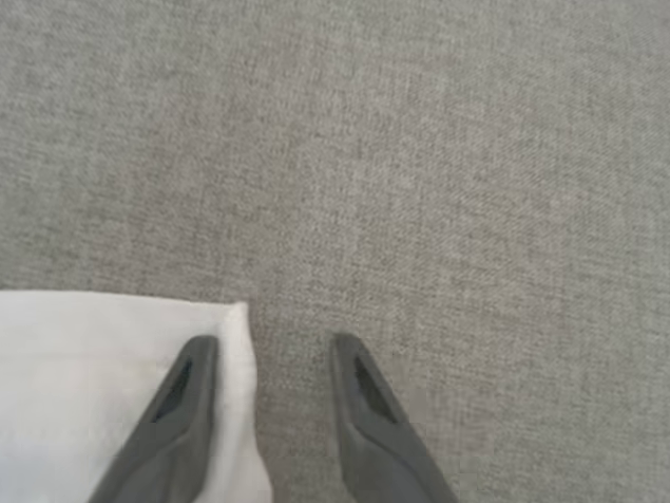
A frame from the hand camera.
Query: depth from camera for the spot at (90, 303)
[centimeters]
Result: I'd say 9.4 cm.
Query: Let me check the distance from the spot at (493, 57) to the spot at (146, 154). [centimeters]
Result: Straight line: 8.8 cm.
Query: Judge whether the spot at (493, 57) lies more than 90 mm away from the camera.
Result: Yep.
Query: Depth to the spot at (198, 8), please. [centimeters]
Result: It's 11.7 cm away.
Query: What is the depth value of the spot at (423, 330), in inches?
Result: About 4.4 in from the camera.
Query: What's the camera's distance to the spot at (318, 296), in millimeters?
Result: Roughly 107 mm.
